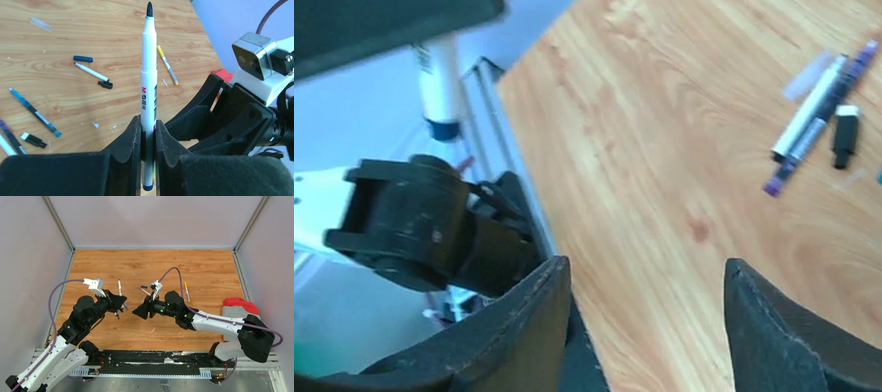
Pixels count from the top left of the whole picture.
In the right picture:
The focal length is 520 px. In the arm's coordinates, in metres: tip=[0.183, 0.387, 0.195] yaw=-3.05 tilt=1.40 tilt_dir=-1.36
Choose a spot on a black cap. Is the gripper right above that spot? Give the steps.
Black cap: pixel (843, 134)
Spot straight below the gripper: (822, 370)
Error right in the image ≈ 0.037 m
Error up in the image ≈ 0.134 m
Image right, in the arm's axes = (cos(yaw), sin(yaw)) = (cos(-3.05), sin(-3.05)) = (-0.996, -0.091)
Image up, in the arm's axes = (-sin(yaw), cos(yaw)) = (0.091, -0.996)
Move = error right × image right + error up × image up = 0.037 × (-0.996, -0.091) + 0.134 × (0.091, -0.996) = (-0.025, -0.137) m
Target = tip + move = (0.183, 0.387) + (-0.025, -0.137) = (0.158, 0.250) m
Distance to move = √((-0.025)² + (-0.137)²) = 0.139 m
Lined up (within 0.02 m)? 0.139 ≥ 0.02, so no
